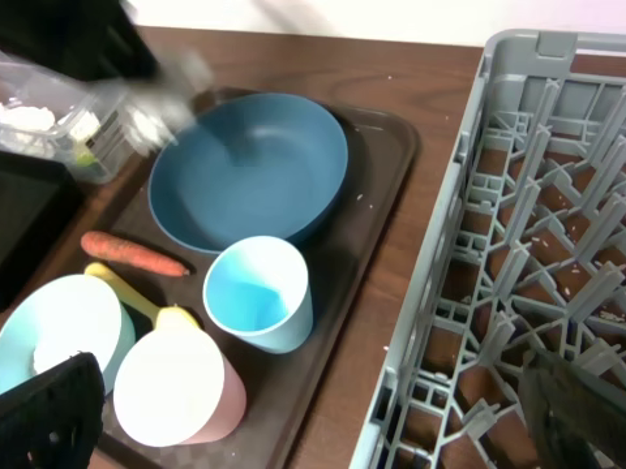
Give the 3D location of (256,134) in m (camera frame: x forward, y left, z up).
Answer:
(0.476, 0.064, 0.113)

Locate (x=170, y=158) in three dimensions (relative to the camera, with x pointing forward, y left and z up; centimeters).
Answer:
(44.2, 15.1, 8.1)

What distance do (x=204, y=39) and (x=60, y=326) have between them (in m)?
0.458

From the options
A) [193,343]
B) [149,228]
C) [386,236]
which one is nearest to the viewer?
[193,343]

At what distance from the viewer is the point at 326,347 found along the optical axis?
35.0cm

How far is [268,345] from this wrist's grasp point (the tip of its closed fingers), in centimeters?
23.6

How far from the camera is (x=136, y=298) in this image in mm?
402

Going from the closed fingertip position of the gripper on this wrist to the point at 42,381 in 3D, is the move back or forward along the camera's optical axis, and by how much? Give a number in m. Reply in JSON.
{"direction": "back", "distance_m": 0.019}

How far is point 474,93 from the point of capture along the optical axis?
34.1 centimetres

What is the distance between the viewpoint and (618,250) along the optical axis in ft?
1.146

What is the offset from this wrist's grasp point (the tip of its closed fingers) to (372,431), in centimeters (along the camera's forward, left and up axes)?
(13.2, -3.4, -7.1)

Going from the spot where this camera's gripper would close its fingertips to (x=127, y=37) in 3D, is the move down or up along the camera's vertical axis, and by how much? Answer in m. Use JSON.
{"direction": "up", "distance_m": 0.179}

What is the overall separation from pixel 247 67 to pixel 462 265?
1.298 ft

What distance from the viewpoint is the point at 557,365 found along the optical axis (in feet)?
0.279

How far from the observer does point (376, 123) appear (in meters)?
0.474

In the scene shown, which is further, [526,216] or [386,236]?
[386,236]

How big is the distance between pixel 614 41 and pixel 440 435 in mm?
339

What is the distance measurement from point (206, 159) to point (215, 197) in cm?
4.7

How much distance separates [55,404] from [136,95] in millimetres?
328

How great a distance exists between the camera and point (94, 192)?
0.498 m

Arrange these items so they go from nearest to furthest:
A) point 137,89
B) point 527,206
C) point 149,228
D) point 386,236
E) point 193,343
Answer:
point 193,343, point 527,206, point 137,89, point 386,236, point 149,228

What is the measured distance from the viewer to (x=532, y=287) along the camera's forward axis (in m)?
0.343

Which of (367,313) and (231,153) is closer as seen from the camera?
(367,313)

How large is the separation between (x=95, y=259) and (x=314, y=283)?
0.241 metres

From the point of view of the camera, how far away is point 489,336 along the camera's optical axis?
0.271 meters

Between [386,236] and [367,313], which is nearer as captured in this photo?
[367,313]

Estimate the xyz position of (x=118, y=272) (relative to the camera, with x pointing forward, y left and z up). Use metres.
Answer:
(0.429, 0.201, -0.039)
